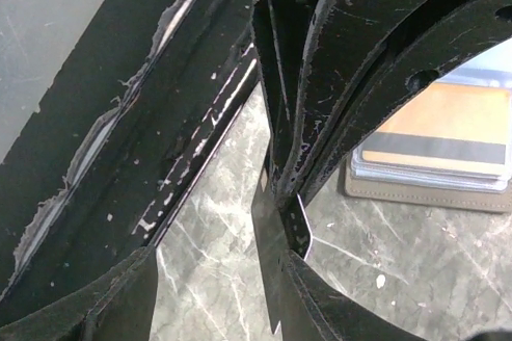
The lateral correction needed for the holder at (437,156) is to the right.
Projected onto the approach axis, the distance from the fingertips to the holder at (437,156) comes to 0.120 metres.
